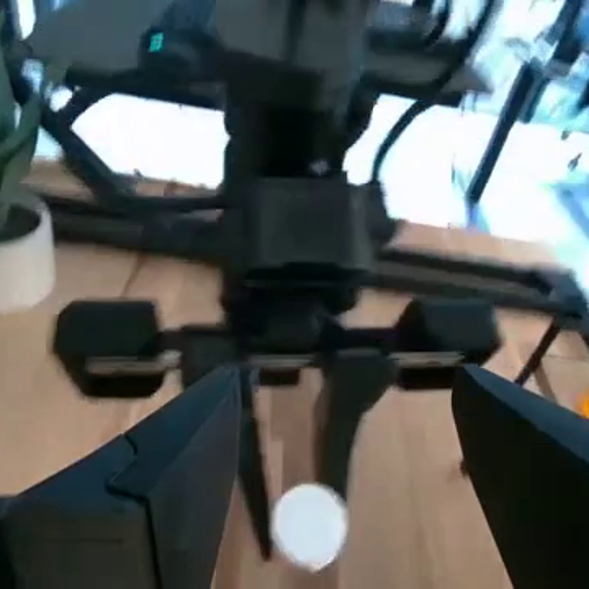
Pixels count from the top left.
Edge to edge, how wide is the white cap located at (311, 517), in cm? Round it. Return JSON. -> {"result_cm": 3}
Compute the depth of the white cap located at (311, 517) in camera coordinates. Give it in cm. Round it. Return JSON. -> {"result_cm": 18}
